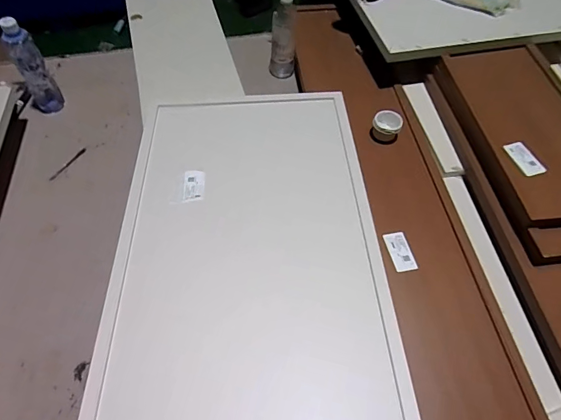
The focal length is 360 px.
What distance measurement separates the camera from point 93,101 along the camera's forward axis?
0.889m

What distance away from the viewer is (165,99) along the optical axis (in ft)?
2.721

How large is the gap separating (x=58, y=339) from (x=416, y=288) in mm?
611

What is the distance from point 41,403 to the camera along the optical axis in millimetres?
525

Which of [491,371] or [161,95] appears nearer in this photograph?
[491,371]

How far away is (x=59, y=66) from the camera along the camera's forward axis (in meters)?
0.942

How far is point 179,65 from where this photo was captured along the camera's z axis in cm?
90.6

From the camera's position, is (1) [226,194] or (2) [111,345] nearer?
(2) [111,345]

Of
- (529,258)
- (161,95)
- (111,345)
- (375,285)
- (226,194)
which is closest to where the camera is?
(111,345)

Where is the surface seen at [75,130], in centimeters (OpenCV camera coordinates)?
(-47.6, -18.3, 84.9)

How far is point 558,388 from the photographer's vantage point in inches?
21.51

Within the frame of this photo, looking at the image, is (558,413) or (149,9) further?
(149,9)

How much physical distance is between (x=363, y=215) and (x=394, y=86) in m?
0.405

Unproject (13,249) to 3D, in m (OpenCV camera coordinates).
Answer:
(-0.518, 0.078, 0.685)

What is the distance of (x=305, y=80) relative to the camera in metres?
0.878

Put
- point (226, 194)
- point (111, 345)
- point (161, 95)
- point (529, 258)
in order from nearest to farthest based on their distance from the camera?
point (111, 345)
point (529, 258)
point (226, 194)
point (161, 95)

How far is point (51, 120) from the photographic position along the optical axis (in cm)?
85.0

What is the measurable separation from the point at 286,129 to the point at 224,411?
57.5 cm

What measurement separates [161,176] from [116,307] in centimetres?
27.1

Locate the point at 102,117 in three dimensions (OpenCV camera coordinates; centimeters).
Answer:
(-42.2, -21.5, 87.0)

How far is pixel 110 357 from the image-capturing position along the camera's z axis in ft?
1.588

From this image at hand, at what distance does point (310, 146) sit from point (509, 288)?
47.1 cm

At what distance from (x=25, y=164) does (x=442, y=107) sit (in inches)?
35.81
